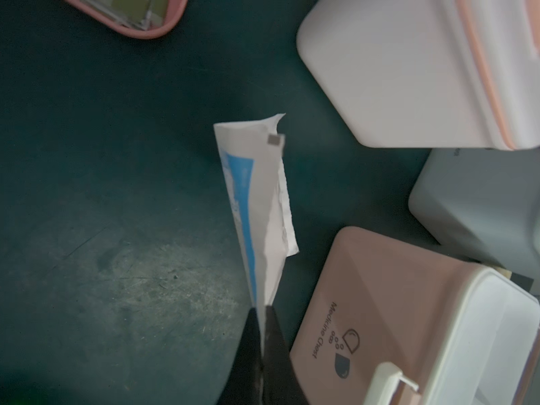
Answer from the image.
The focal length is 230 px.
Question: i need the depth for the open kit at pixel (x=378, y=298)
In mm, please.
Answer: Close to 201 mm.

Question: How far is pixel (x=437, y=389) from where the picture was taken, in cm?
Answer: I'd say 15.4 cm.

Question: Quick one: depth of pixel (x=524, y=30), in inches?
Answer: I'd say 4.3 in.

